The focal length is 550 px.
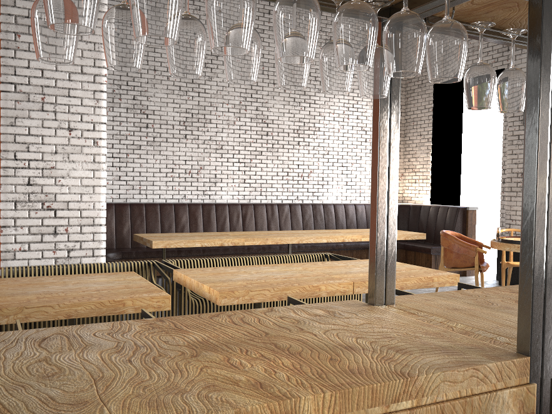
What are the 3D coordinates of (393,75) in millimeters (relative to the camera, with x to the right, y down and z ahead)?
(280, -314, 1323)

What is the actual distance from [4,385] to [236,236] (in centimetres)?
620

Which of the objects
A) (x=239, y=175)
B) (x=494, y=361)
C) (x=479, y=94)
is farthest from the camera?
(x=239, y=175)

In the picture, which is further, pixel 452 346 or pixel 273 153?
pixel 273 153

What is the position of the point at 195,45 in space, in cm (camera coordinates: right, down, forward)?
(-19, -38, 131)

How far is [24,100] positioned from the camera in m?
4.57

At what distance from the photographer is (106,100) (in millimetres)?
4872

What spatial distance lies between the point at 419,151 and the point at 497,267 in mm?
2745

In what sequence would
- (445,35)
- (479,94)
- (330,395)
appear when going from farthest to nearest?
(479,94)
(445,35)
(330,395)

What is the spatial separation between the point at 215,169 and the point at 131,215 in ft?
5.62

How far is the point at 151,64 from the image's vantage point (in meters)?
8.58

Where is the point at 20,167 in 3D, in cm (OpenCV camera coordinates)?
(-211, -32, 458)

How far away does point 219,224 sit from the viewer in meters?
8.62

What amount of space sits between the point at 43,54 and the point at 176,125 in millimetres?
7765

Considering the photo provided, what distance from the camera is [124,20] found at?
123cm

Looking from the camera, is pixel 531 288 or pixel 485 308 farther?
pixel 485 308

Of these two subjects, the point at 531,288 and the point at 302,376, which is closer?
the point at 302,376

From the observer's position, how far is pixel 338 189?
33.5 ft

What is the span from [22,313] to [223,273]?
155 cm

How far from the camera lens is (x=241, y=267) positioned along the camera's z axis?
4465mm

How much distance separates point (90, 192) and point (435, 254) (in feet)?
19.1

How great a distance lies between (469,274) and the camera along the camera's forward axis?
29.9 feet

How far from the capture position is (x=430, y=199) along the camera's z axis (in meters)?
11.3
